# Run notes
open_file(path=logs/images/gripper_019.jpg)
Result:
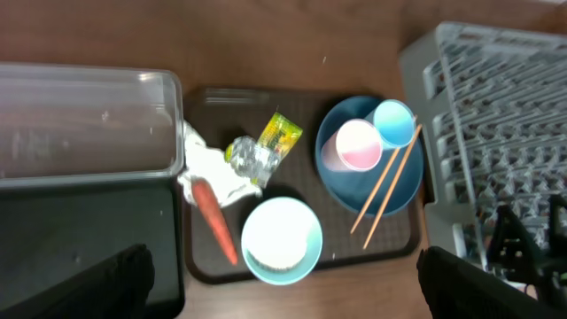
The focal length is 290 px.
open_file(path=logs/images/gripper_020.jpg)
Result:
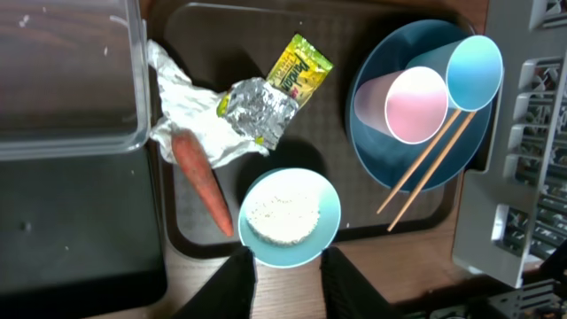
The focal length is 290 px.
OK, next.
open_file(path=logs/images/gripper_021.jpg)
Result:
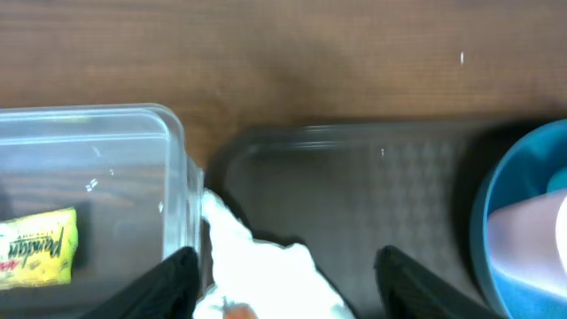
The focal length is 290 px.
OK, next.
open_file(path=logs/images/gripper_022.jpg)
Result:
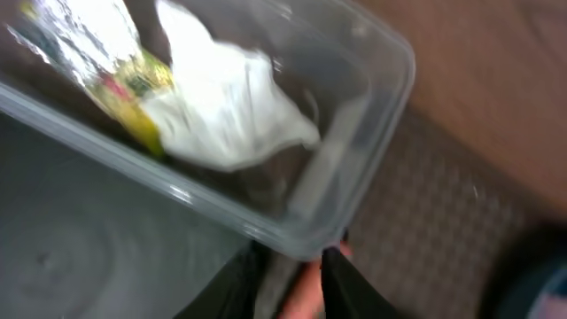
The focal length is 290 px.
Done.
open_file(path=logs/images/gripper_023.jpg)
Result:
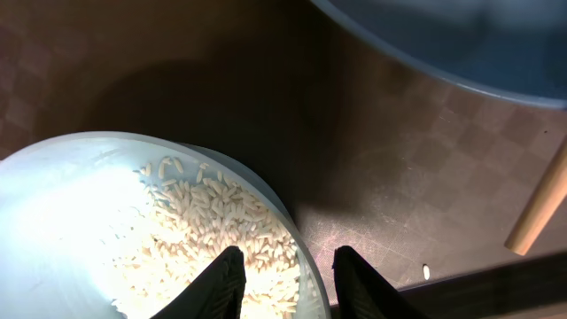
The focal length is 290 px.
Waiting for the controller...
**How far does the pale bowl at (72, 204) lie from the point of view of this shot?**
11.1 centimetres, roughly.

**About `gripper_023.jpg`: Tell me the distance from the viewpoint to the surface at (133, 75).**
It's roughly 11.6 centimetres from the lens.

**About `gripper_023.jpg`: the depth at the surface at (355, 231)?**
Estimated at 12.3 centimetres.

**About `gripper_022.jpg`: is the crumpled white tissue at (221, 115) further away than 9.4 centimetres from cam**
Yes.

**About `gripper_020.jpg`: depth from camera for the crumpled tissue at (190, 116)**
30.0 centimetres from the camera.

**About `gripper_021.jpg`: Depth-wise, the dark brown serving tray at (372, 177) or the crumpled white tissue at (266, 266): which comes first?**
The nearer one is the crumpled white tissue.

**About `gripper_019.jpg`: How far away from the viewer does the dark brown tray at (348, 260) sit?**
48.2 centimetres or so.

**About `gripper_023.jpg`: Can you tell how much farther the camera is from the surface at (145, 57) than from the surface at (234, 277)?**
About 2.7 centimetres further away.

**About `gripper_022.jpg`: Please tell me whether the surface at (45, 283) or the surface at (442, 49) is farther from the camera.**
That's the surface at (442, 49).

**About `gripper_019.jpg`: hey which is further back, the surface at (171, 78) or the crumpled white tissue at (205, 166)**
I think the crumpled white tissue at (205, 166).

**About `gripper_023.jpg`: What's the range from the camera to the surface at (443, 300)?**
I'd estimate 12.4 centimetres.

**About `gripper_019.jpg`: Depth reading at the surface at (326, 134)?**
Looks like 49.3 centimetres.

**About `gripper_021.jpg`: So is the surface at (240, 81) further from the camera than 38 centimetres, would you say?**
No.

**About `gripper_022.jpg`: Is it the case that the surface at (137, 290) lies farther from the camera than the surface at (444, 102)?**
No.

